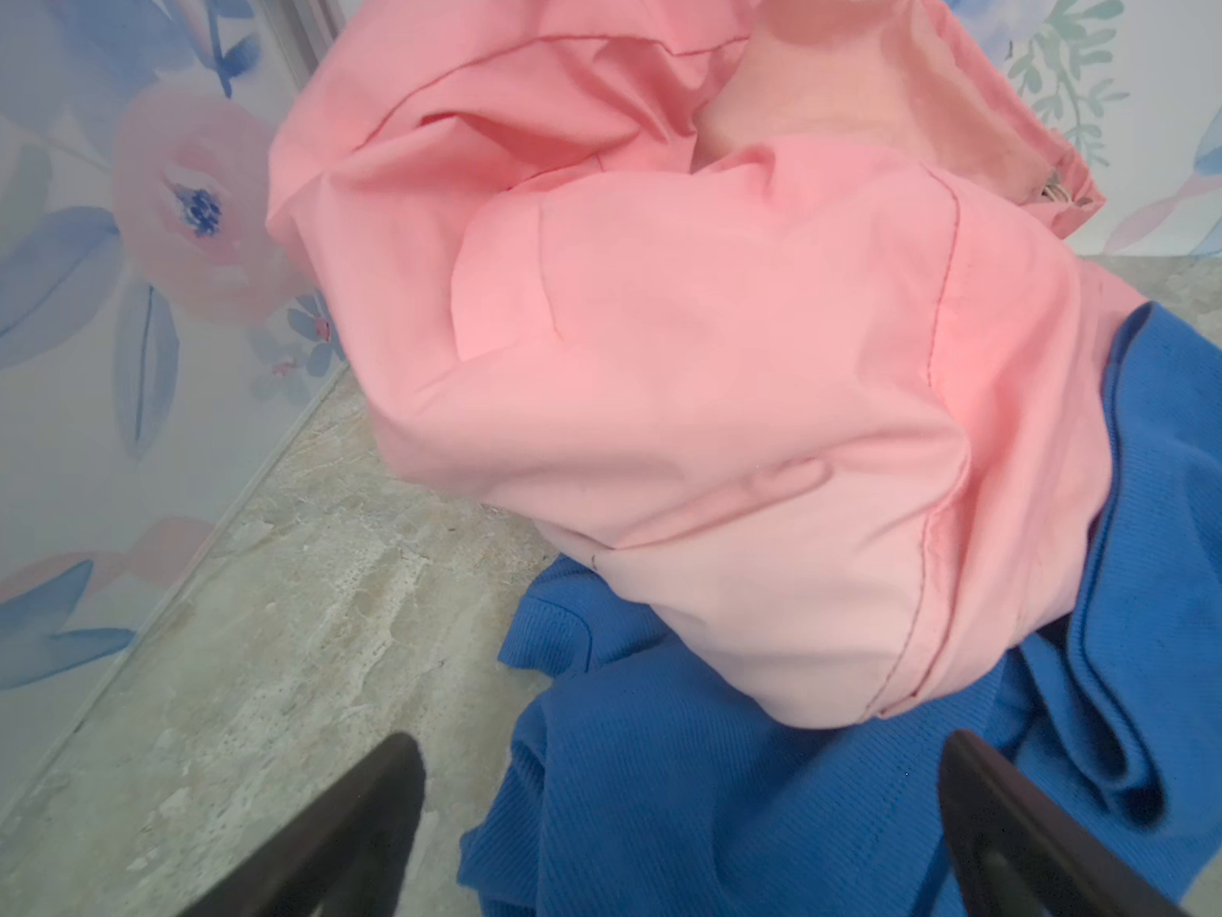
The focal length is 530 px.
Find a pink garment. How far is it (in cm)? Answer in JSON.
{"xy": [764, 368], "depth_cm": 14.0}
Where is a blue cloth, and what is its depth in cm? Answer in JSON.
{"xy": [669, 806], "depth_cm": 14.5}
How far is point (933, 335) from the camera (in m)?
0.164
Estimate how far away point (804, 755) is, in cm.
16.1
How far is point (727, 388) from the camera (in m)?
0.139
